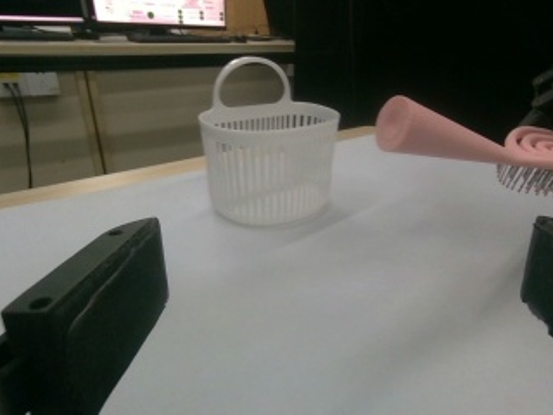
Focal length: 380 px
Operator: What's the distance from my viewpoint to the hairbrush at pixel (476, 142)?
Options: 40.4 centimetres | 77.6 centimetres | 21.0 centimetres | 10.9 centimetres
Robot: 21.0 centimetres
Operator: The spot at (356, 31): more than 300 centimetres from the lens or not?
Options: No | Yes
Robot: No
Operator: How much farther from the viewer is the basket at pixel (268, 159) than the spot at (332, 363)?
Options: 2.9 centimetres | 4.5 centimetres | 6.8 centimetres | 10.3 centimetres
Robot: 10.3 centimetres
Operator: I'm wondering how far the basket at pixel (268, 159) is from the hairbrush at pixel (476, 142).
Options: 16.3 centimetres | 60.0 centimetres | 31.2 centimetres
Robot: 16.3 centimetres
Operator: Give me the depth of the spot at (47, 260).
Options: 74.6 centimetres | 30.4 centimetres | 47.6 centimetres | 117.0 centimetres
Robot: 30.4 centimetres
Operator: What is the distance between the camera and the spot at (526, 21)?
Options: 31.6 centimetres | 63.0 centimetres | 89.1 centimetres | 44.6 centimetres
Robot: 89.1 centimetres
